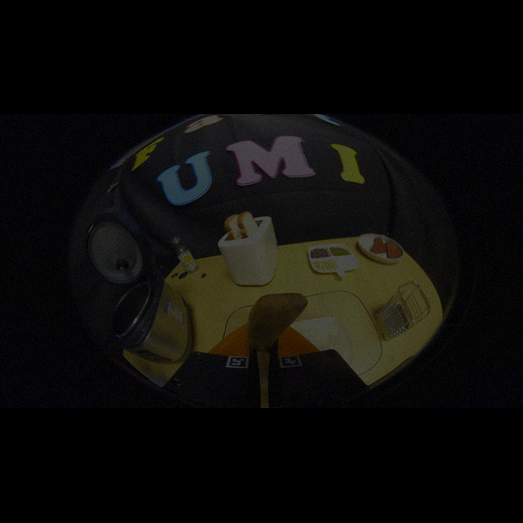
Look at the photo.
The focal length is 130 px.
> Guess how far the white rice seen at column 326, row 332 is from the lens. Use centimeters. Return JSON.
{"answer_cm": 19.4}
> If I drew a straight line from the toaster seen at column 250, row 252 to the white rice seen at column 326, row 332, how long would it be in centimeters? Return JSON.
{"answer_cm": 25.7}
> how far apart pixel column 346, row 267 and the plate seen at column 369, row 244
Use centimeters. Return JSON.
{"answer_cm": 22.4}
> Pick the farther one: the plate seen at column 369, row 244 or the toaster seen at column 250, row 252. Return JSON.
{"answer": "plate"}
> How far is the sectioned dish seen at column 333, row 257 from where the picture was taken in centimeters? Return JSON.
{"answer_cm": 38.9}
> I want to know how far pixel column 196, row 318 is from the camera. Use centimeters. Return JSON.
{"answer_cm": 31.4}
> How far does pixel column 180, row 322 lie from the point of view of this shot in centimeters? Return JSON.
{"answer_cm": 24.0}
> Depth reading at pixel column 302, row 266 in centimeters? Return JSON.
{"answer_cm": 40.9}
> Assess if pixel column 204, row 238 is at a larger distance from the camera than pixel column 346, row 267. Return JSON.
{"answer": true}
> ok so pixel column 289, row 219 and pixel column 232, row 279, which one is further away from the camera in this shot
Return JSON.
{"answer": "pixel column 289, row 219"}
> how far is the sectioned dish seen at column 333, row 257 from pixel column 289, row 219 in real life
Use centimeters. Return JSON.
{"answer_cm": 31.0}
